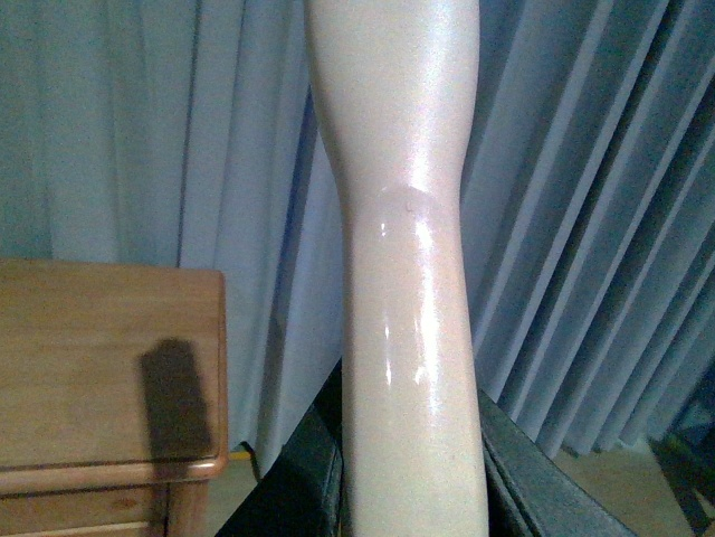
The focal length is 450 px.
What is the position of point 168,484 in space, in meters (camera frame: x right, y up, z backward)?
(-0.196, -0.219, -0.456)

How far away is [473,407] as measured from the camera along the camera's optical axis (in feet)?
0.243

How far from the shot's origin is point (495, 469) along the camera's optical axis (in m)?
0.068

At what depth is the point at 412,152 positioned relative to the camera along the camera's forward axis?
8.3 cm

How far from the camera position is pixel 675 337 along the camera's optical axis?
114.1 cm

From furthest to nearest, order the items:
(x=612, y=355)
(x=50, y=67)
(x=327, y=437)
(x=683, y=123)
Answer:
(x=612, y=355), (x=683, y=123), (x=50, y=67), (x=327, y=437)

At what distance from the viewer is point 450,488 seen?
0.067 meters

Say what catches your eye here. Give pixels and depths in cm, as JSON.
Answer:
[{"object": "table", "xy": [106, 370], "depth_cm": 52.0}, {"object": "smooth pale brush handle", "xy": [408, 337], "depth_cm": 7.3}]

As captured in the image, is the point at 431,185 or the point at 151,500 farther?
the point at 151,500

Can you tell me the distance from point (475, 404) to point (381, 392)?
0.056 ft

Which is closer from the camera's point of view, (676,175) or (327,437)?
(327,437)

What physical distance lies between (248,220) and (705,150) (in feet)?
2.734

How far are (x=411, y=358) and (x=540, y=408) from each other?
3.859ft

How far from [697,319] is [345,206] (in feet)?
4.343

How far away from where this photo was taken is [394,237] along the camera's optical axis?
7.9cm

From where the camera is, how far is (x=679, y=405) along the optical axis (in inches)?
50.13

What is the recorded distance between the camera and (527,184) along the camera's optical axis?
2.557 feet

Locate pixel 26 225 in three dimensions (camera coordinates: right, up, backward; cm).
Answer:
(-51.8, 7.5, -68.8)
